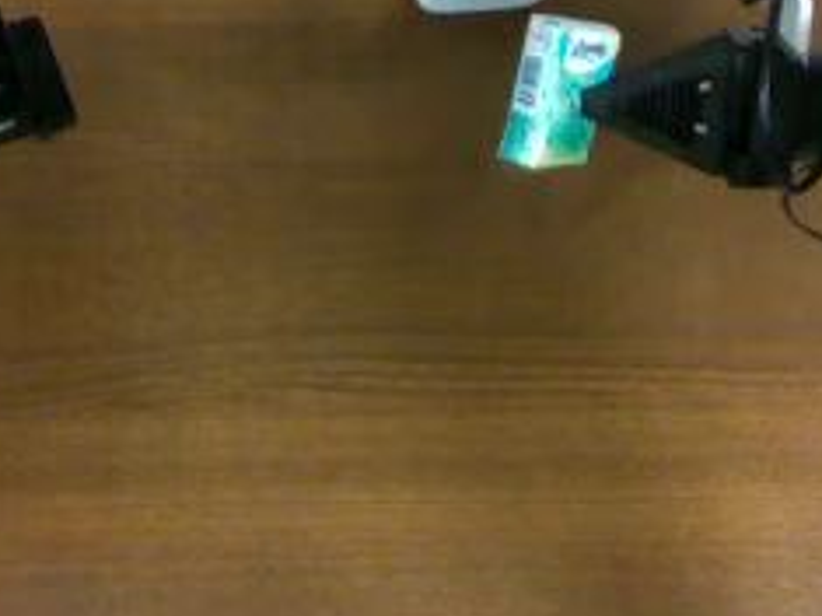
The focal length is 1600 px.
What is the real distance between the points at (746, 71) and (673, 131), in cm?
5.0
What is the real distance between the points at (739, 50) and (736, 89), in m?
0.019
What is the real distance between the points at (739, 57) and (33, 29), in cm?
37.1
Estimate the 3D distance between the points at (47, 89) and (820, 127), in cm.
39.9
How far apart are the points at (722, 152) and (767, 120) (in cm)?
3.3
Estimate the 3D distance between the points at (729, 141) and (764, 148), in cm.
2.8
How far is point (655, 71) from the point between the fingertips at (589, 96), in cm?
3.7
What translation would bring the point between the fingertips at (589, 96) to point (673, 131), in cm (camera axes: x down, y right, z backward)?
1.9, 4.3, 0.5
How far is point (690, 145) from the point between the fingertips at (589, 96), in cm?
5.9
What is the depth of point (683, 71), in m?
0.813
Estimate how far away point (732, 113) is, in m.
0.810
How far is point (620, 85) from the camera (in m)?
0.827
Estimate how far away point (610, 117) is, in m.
0.834
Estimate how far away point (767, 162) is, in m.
0.790
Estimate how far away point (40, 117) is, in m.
0.838
